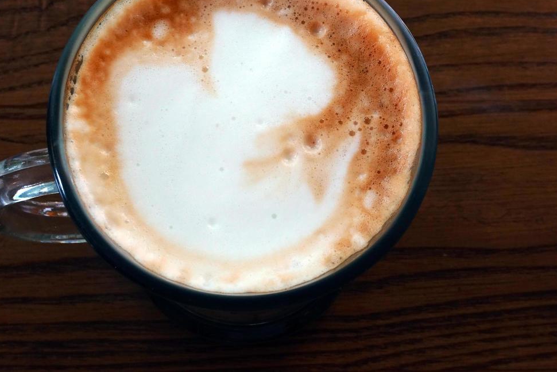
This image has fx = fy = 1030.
Distance between the glass mug handle at column 24, row 200 and the coffee crema at column 242, row 123 please

Approx. 5.9 centimeters.

What's the camera's distance to the mug rim?

Approx. 22.5 centimeters.

Estimate the true distance between the mug rim at column 252, row 296 and point column 84, row 267.

Approx. 7.4 centimeters.

